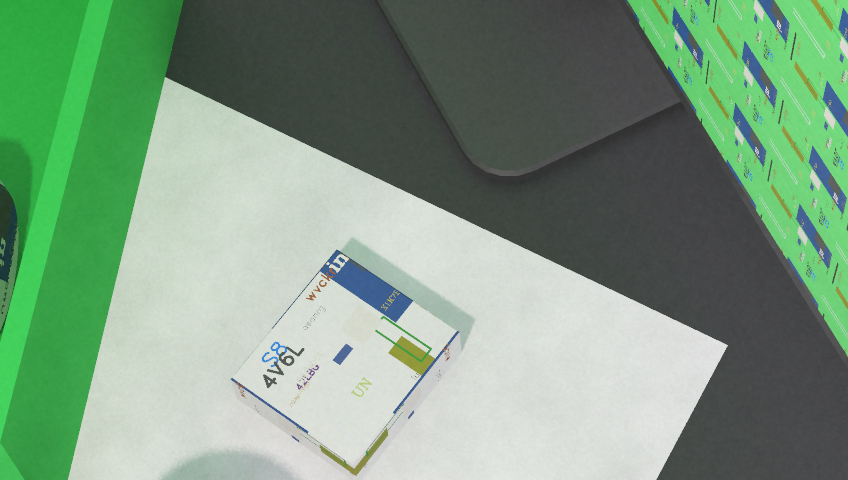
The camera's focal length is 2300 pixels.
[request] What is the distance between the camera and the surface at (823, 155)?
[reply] 0.892 metres
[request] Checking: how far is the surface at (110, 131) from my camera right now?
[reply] 1.085 metres
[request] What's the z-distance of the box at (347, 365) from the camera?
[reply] 1.076 metres
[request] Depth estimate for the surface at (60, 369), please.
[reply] 1.051 metres
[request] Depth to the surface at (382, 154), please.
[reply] 1.153 metres
